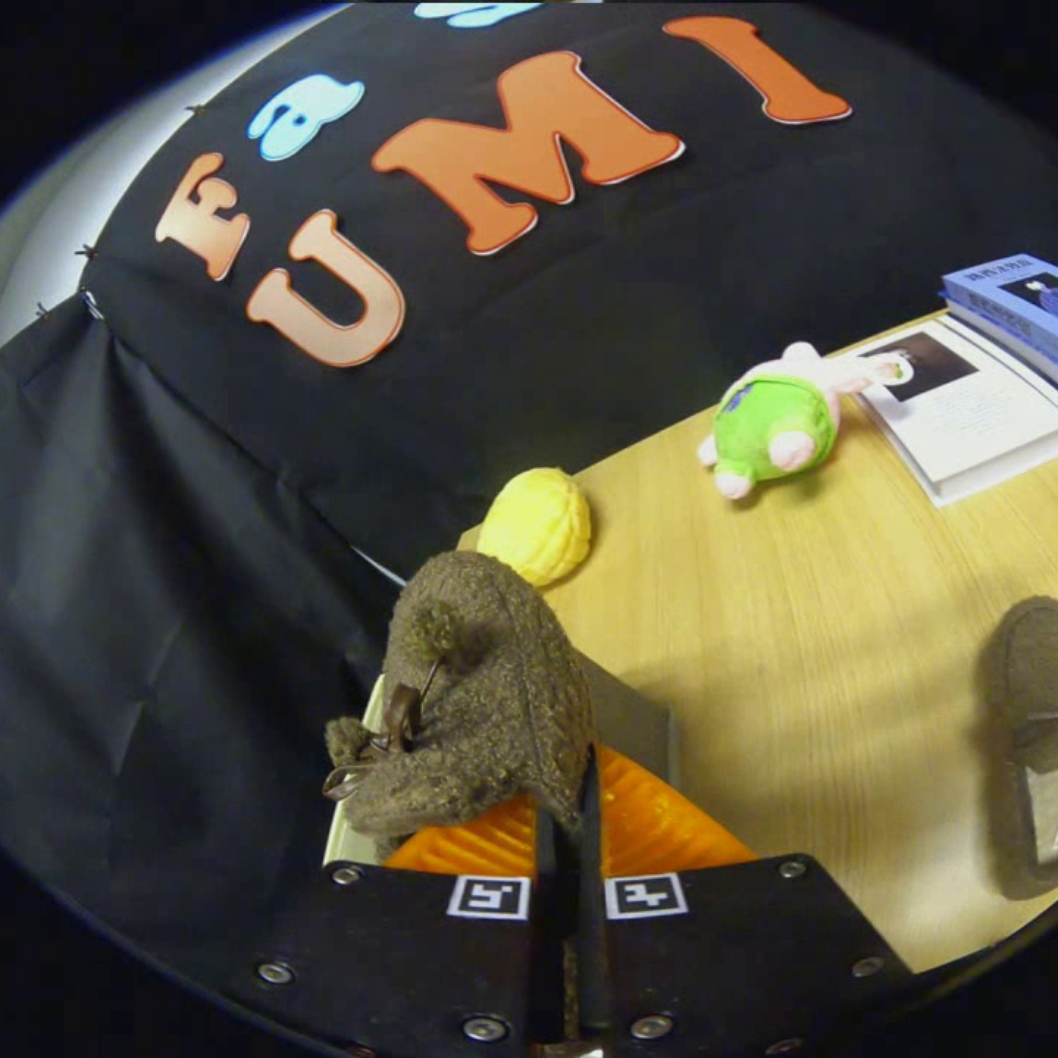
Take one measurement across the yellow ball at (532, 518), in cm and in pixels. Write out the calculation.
Real size: about 13.6 cm
Endpoints: (497, 496), (588, 553)
Size in the image = sqrt((588 - 497)^2 + (553 - 496)^2) = 107 px
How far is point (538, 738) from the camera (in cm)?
11.6
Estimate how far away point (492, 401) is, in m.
0.761
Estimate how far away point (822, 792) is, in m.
0.243
